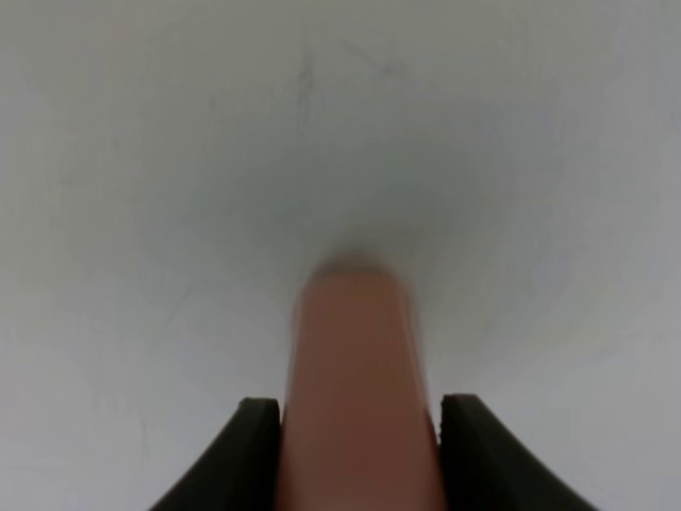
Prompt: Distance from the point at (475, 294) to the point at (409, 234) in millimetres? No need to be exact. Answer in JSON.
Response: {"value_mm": 22}

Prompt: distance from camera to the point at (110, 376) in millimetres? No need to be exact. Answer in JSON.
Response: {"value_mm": 162}

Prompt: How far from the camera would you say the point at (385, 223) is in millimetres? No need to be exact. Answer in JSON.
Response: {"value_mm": 146}

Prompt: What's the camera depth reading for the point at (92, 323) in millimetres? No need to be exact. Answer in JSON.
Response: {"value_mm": 156}

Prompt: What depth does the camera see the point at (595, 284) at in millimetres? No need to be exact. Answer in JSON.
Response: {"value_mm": 150}

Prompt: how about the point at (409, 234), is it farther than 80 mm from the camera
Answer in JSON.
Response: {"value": true}

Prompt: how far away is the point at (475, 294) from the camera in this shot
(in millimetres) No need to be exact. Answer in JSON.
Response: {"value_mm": 152}

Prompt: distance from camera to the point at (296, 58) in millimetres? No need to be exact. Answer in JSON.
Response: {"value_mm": 132}

